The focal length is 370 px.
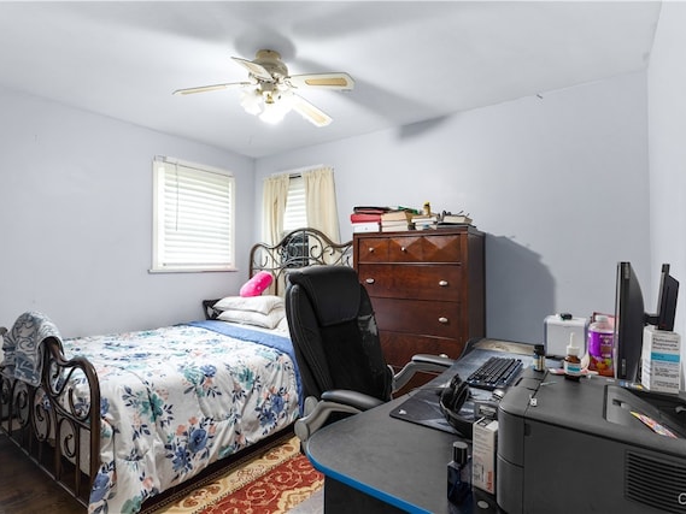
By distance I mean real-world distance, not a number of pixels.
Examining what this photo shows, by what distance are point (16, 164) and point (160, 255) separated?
130cm

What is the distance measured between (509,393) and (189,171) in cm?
384

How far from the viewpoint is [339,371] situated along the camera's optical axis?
1.67m

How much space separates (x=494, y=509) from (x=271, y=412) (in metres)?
2.14

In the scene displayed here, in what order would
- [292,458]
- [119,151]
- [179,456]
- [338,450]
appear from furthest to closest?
1. [119,151]
2. [292,458]
3. [179,456]
4. [338,450]

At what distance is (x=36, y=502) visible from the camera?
1978 millimetres

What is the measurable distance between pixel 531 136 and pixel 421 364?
2019 millimetres

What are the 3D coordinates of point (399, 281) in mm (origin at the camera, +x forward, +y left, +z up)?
(2795, -427, -183)

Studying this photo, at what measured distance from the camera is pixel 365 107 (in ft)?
10.1

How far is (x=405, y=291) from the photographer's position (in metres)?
2.76

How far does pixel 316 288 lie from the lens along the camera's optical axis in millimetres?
1646

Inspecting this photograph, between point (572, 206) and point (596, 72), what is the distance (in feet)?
2.94

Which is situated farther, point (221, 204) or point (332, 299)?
point (221, 204)

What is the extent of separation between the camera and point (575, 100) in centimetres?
267

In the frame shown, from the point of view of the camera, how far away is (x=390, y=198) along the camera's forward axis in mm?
3518

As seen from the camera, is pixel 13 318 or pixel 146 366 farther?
pixel 13 318

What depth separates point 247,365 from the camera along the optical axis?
255 centimetres

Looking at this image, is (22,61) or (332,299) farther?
(22,61)

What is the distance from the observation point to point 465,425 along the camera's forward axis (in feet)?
3.34

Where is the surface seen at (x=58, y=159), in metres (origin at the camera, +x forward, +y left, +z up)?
(3.01, 2.32, 0.80)

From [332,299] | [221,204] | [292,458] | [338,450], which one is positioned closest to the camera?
[338,450]

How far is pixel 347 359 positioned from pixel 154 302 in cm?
266

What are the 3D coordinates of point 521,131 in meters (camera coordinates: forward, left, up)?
(2.88, -1.38, 0.97)
